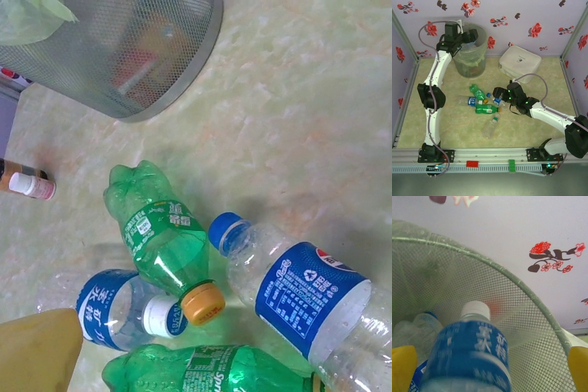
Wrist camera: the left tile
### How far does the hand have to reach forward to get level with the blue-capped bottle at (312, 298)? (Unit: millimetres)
58 millimetres

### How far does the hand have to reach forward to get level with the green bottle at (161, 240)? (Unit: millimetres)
130 millimetres

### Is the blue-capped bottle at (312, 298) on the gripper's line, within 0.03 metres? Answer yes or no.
No

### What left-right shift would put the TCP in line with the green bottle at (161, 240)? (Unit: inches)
Left: 2.1 inches

